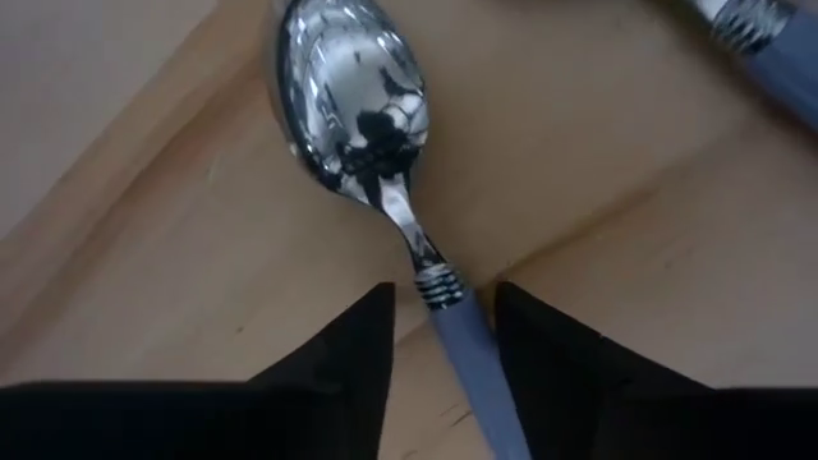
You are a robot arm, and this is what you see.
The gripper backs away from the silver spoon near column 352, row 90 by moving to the right.
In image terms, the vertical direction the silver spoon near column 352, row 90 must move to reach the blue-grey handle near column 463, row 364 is down.
